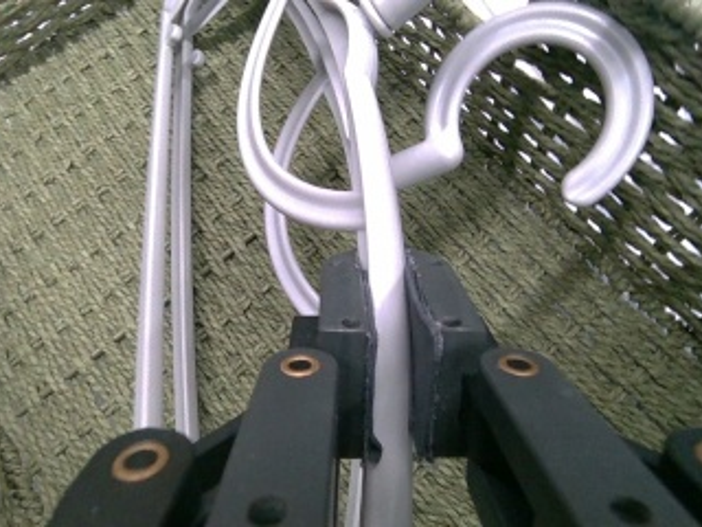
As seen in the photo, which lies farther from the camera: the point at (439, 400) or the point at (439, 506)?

The point at (439, 506).

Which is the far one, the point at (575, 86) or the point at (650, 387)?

The point at (650, 387).

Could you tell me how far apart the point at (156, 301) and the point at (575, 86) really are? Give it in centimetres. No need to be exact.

19 centimeters.

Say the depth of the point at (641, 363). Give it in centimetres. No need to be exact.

20 centimeters.

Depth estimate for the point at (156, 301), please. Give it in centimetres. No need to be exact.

21 centimeters.

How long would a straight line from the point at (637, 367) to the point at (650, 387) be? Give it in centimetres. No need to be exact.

1 centimeter.

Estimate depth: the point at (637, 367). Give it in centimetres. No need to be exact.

20 centimeters.

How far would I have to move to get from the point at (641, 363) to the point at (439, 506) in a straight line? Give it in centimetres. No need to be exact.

10 centimeters.

